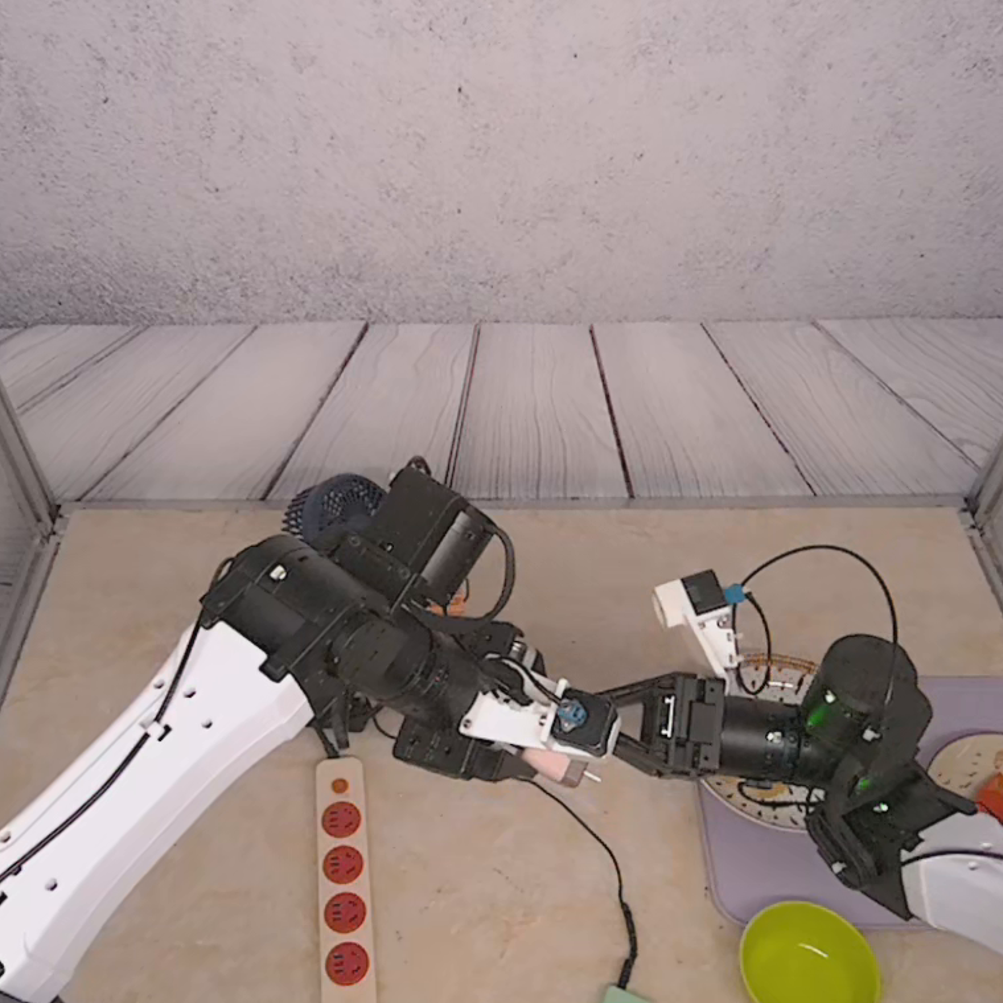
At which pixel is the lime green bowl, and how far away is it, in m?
(813, 974), 0.866 m
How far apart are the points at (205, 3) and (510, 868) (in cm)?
80.6
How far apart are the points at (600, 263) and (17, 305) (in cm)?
61.6
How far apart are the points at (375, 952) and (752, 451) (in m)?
0.727
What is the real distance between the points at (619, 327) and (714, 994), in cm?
66.9
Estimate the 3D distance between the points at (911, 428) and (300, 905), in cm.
87.5
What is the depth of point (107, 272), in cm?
103.4
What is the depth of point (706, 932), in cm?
89.0
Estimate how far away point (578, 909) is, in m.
0.905
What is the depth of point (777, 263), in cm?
102.5
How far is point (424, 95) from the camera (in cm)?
90.2
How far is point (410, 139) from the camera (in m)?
0.932
